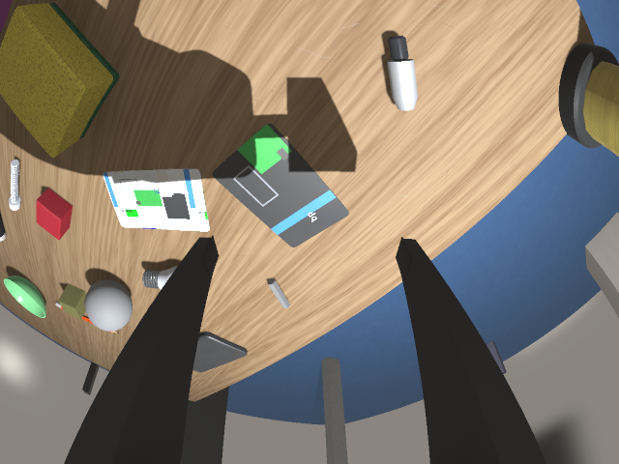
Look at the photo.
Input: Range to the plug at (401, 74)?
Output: It's about 0.115 m away.
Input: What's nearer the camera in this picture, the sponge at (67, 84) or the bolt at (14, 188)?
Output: The sponge is nearer the lens.
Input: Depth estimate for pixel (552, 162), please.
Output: Somewhere near 0.942 m.
